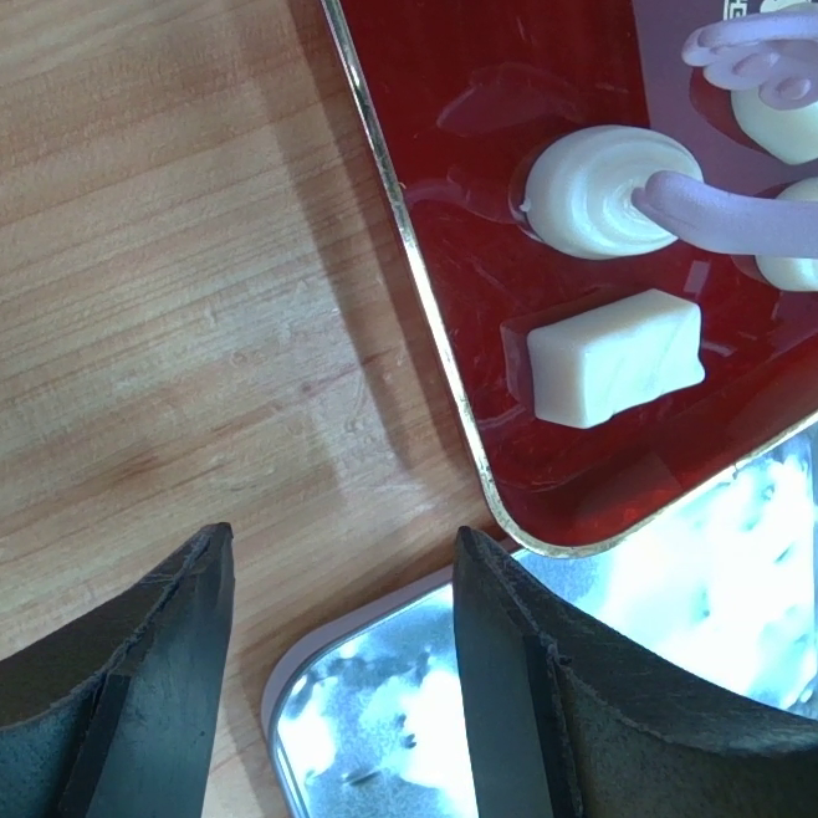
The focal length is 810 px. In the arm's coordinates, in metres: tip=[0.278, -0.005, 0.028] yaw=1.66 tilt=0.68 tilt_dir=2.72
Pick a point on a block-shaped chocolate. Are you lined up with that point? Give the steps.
Block-shaped chocolate: at (613, 356)
Where the gripper would land if lowered straight down: (303, 512)
Error right in the picture ≈ 0.062 m
Error up in the picture ≈ 0.032 m
Picture right, in the arm's axes = (cos(yaw), sin(yaw)) = (cos(1.66), sin(1.66)) = (-0.089, 0.996)
Picture up, in the arm's axes = (-sin(yaw), cos(yaw)) = (-0.996, -0.089)
Move = error right · picture right + error up · picture up = 0.062 · (-0.089, 0.996) + 0.032 · (-0.996, -0.089) = (-0.037, 0.059) m
Target = tip + move = (0.278, -0.005) + (-0.037, 0.059) = (0.241, 0.054) m
Distance to move = √((-0.037)² + 0.059²) = 0.070 m
Lined up (within 0.02 m)? 0.070 ≥ 0.02, so no
